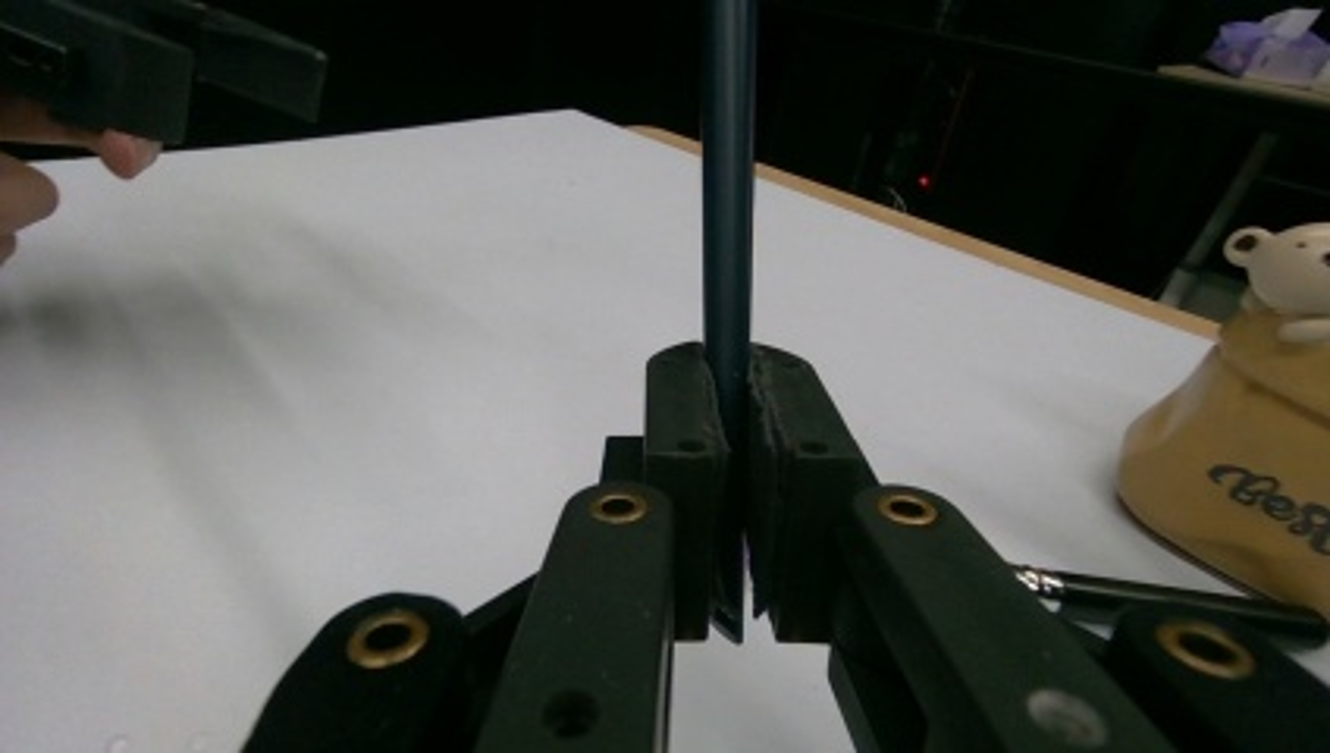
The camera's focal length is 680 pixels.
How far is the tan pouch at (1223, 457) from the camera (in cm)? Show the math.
Real span ≈ 7.3 cm
Endpoints: (1223, 324), (1223, 572)
Span in pixels = 572 − 324 = 248 px
Depth = focal length × real span ÷ span in pixels = 680 × 7.3 ÷ 248 = 20.0 cm
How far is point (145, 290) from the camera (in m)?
0.281
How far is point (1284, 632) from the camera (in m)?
0.179
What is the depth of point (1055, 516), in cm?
22.3
